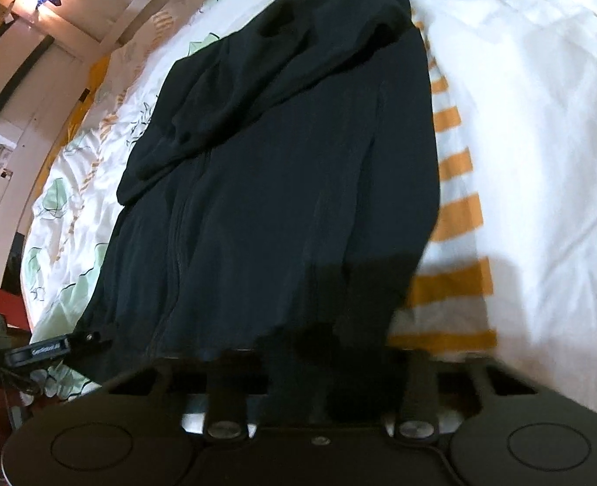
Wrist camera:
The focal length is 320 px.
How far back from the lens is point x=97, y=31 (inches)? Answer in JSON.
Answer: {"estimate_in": 43.9}
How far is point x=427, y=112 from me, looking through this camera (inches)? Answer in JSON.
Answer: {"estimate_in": 6.3}
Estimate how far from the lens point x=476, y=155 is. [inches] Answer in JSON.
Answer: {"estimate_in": 5.5}
